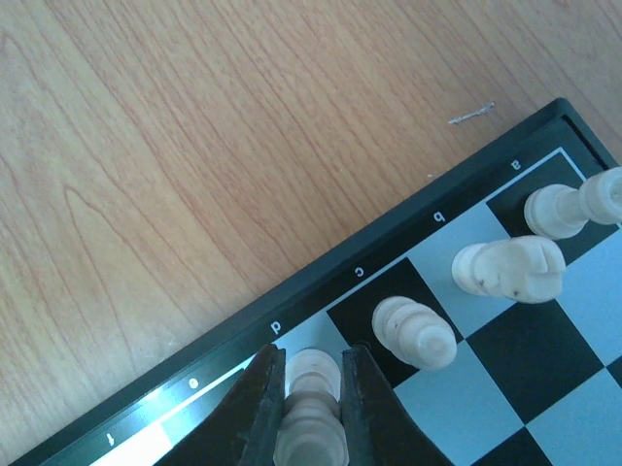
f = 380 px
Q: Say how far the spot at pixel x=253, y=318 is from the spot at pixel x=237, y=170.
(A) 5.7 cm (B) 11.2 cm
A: A
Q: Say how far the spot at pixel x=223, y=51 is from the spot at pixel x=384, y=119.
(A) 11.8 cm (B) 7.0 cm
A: B
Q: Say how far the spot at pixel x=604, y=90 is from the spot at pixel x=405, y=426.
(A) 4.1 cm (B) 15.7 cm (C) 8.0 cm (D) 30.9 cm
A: B
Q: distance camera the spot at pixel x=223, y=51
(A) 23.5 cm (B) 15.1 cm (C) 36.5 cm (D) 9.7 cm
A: B
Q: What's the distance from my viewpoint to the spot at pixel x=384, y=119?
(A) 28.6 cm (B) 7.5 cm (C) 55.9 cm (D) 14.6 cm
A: D
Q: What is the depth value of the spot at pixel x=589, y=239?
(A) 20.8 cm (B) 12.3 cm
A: B
